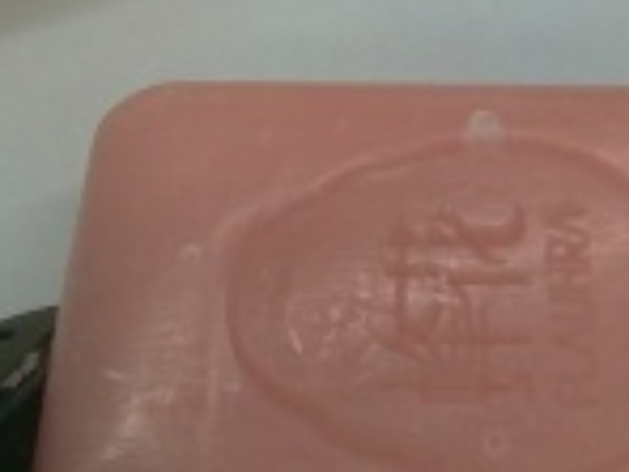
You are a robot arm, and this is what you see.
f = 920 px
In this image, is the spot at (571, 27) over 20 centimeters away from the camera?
Nope

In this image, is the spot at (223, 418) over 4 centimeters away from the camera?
Yep

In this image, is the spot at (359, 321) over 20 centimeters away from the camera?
Nope

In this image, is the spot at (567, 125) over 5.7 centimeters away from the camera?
Yep

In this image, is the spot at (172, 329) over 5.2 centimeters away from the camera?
Yep

